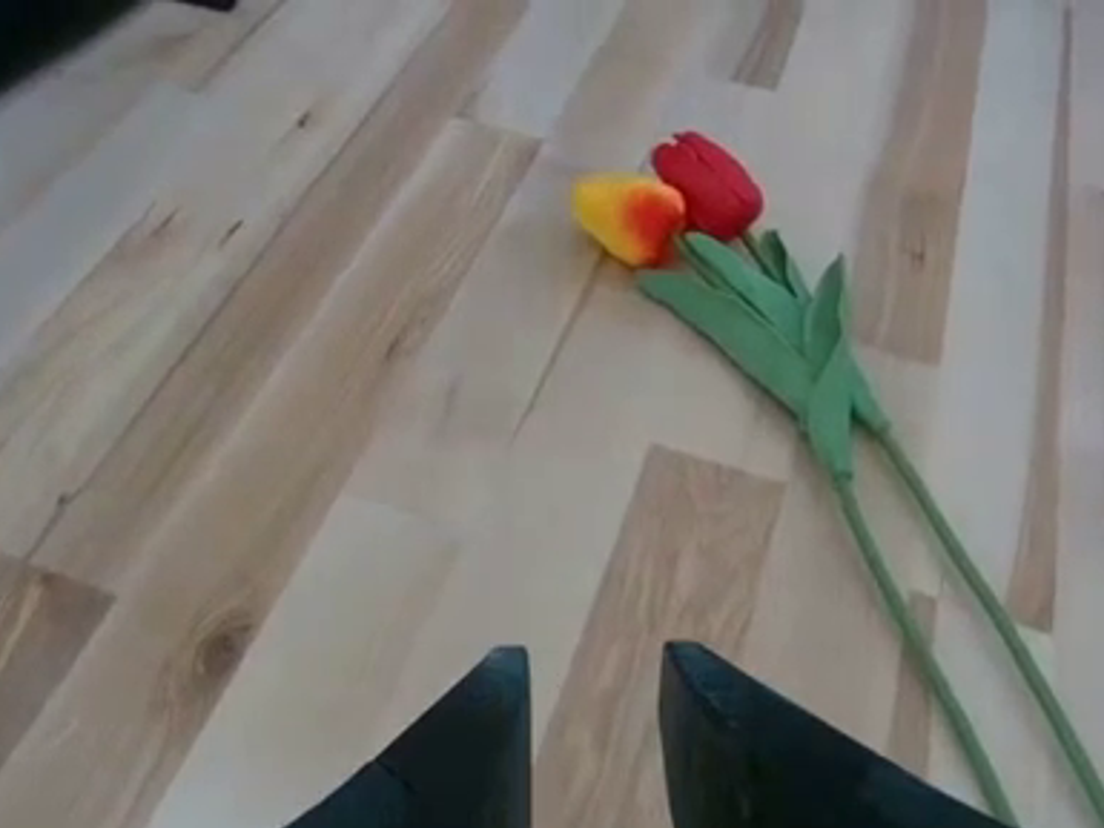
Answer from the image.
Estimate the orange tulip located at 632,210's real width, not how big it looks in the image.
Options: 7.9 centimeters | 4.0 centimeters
4.0 centimeters
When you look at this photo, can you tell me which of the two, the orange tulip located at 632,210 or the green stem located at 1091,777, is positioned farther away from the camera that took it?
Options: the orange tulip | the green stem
the orange tulip
